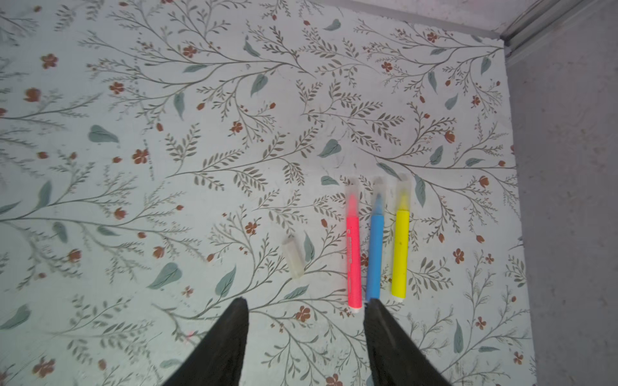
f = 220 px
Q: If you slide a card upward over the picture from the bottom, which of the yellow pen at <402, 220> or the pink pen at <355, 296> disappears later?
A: the yellow pen
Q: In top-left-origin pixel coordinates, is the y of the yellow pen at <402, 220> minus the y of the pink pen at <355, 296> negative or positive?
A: negative
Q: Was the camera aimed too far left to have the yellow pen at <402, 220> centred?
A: yes
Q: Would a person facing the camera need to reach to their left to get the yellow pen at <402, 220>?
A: yes
